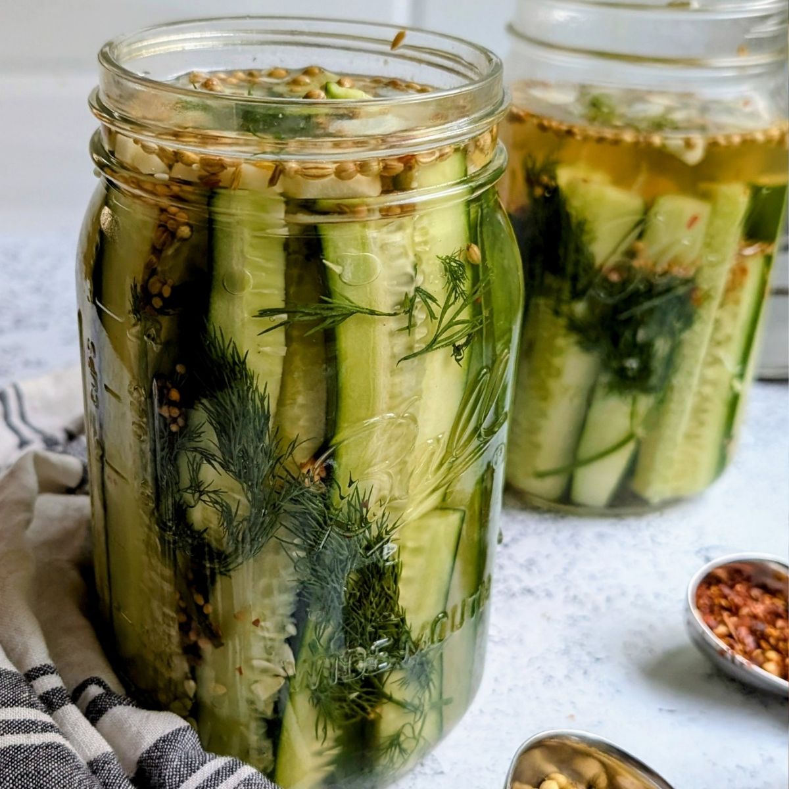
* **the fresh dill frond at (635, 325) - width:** 1.4 inches
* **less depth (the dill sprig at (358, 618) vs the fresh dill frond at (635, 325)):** the dill sprig
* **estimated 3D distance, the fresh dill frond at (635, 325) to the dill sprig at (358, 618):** 5.5 inches
